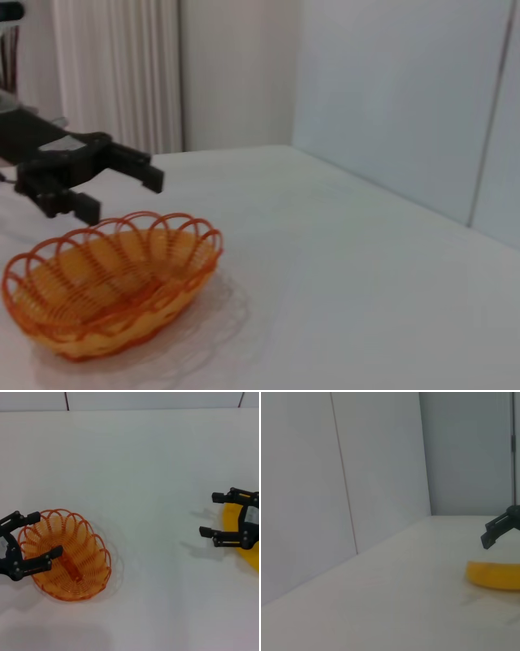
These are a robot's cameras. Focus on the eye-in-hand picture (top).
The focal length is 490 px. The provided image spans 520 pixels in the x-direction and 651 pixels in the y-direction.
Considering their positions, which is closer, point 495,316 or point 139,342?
point 139,342

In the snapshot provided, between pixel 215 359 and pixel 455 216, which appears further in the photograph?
pixel 455 216

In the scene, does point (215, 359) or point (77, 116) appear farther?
point (77, 116)

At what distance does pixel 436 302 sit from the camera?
0.401 meters

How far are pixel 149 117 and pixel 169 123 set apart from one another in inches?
3.31

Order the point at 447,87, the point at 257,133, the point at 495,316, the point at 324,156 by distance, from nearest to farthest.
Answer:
1. the point at 495,316
2. the point at 447,87
3. the point at 324,156
4. the point at 257,133

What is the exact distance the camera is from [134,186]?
25.00 inches

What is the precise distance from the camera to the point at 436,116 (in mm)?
579

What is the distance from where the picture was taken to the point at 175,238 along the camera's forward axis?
40.4 centimetres

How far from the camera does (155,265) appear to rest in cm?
39.8

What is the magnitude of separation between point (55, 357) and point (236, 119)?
1.157 meters

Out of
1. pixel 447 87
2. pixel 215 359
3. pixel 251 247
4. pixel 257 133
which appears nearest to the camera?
pixel 215 359

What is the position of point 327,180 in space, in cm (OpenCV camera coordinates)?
(8.8, -2.2, 69.8)

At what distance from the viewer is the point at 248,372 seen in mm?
311

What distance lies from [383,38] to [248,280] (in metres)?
0.396

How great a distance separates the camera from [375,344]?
0.344 meters

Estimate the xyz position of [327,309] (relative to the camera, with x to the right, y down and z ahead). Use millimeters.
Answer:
(48, 88, 382)

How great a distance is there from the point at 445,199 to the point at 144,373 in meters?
0.410

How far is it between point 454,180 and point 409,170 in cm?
7.3

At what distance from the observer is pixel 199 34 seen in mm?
1621

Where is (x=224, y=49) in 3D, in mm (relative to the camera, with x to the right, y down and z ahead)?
(-119, -431, 1447)

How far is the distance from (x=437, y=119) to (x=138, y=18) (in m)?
1.432

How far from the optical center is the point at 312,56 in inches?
31.30
